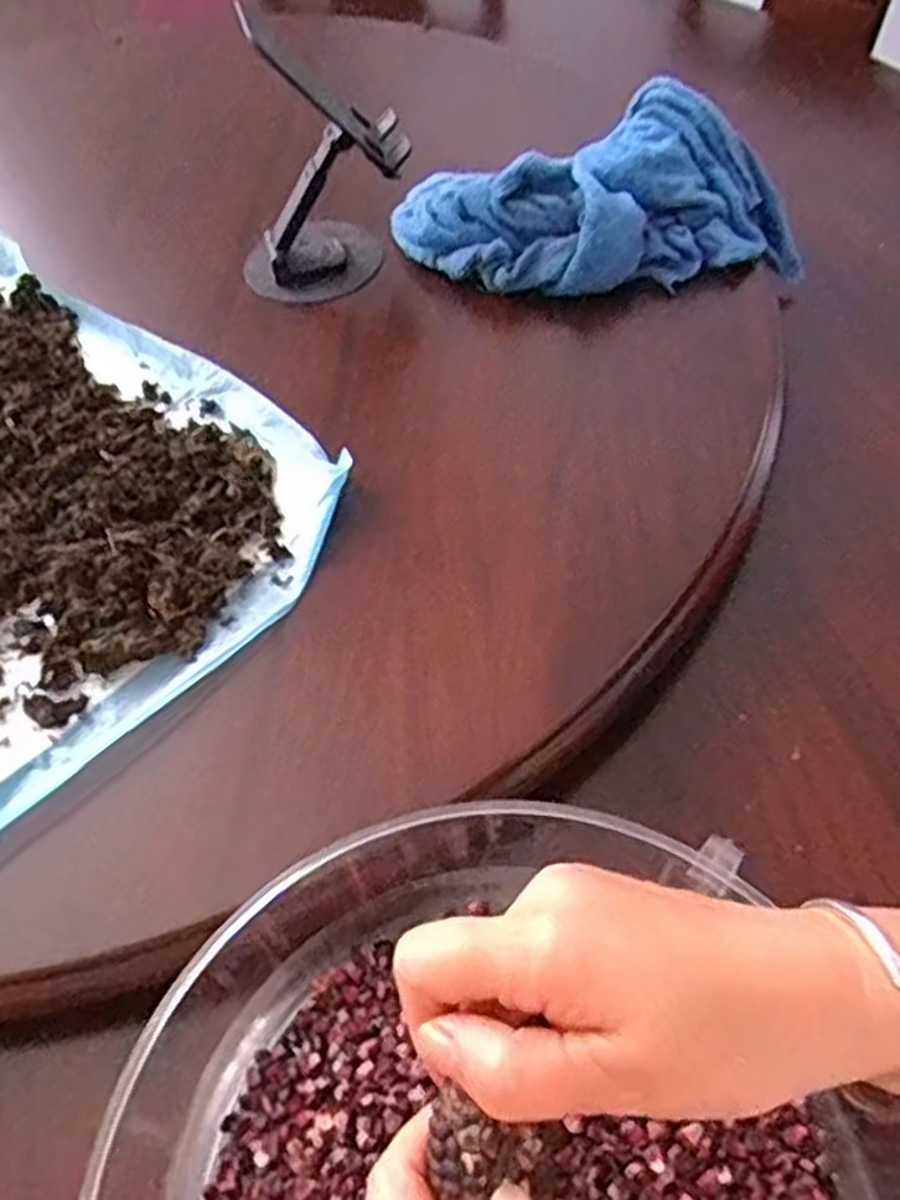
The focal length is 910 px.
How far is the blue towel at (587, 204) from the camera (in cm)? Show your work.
Edges: (389, 226), (774, 185)
Actual size ≈ 24.6 cm
Size in the image = √((774 - 389)² + (226 - 185)²) = 387 px
Distance = focal length · actual size / size in the image = 910 · 24.6 / 387 = 57.8 cm
